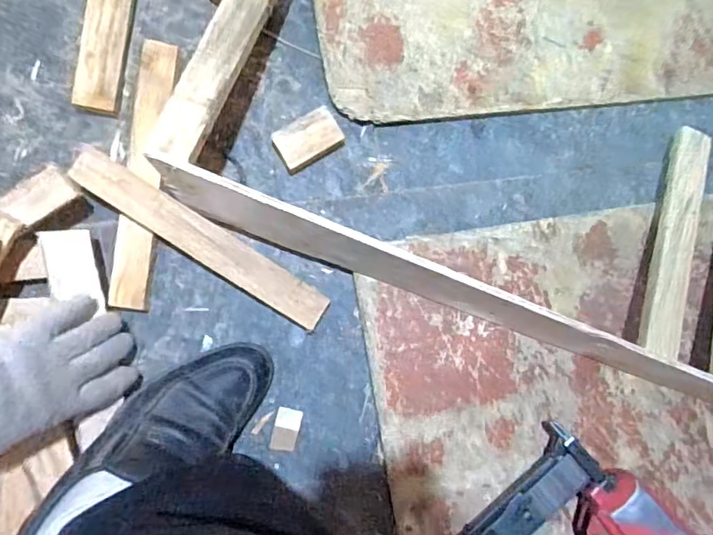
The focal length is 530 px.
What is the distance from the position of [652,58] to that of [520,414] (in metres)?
0.46

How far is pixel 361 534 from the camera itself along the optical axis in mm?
547

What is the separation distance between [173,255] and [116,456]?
206 mm

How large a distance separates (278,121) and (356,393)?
1.016 ft

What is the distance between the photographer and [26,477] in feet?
1.70

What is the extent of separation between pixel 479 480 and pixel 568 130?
41.8 cm

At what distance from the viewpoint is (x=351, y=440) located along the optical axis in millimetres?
567

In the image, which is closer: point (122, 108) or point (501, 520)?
point (501, 520)

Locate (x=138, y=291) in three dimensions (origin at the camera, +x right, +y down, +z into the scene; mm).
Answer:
(-220, 26, 563)

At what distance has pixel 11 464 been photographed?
1.708 ft

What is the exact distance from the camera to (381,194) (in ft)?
1.97

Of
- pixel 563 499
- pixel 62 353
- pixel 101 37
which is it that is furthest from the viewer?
pixel 101 37

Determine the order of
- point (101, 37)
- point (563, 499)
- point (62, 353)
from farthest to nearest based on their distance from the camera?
1. point (101, 37)
2. point (563, 499)
3. point (62, 353)

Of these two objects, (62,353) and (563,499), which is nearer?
(62,353)

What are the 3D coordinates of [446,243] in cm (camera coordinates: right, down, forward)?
(9.9, -2.6, 57.9)

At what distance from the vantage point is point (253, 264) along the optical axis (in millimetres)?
558

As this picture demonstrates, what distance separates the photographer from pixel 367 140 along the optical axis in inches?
23.85

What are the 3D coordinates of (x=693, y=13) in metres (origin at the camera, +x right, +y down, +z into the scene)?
(0.421, -0.316, 0.649)

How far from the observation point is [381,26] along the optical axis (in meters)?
0.60

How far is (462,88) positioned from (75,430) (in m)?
0.54

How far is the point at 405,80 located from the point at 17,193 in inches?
15.78

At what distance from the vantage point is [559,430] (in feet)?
1.75

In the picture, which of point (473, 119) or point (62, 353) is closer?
point (62, 353)
